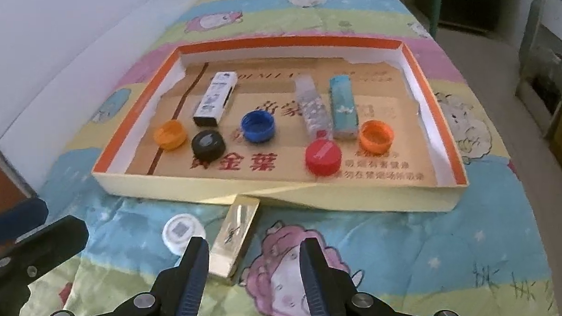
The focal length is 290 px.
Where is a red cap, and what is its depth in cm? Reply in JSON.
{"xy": [323, 157], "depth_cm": 22.1}
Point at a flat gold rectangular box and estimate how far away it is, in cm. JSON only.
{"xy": [237, 238], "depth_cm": 18.3}
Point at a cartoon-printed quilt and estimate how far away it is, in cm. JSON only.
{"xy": [473, 261], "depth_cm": 15.7}
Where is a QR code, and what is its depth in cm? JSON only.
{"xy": [181, 231], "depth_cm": 19.8}
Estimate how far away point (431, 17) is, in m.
0.851
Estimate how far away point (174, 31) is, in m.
0.503
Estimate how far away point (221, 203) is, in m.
0.217
